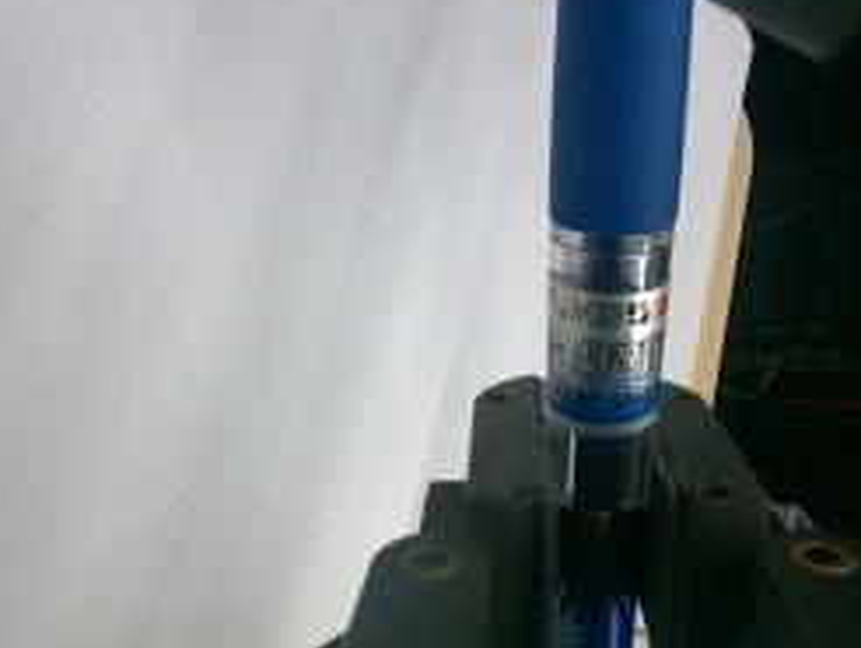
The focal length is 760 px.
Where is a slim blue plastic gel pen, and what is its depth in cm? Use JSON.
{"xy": [624, 15], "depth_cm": 6.7}
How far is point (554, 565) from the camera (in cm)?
8.1
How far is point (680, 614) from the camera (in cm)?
7.8
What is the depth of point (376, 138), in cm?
21.1
